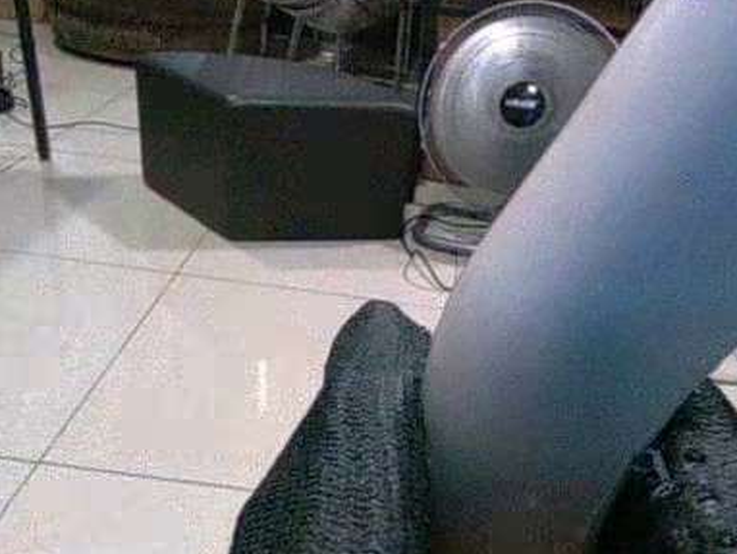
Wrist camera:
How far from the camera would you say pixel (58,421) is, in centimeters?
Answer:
About 103 centimeters.
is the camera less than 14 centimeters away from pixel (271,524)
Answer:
yes
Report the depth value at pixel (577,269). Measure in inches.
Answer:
Looks like 2 inches.
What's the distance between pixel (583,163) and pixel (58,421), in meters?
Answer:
They're about 1.07 meters apart.
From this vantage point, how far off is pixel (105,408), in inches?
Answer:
Roughly 42 inches from the viewpoint.
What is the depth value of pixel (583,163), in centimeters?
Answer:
About 6 centimeters from the camera.
